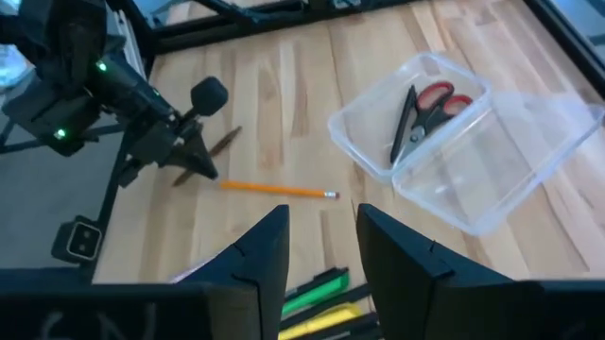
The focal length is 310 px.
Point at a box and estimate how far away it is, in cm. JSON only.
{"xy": [475, 168], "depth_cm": 40.2}
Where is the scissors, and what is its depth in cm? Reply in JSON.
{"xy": [440, 104], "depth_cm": 45.8}
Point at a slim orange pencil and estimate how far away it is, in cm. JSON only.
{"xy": [230, 184], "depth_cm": 45.5}
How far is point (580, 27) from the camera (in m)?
0.480
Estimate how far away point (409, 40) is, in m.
0.550
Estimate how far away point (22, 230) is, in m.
1.498
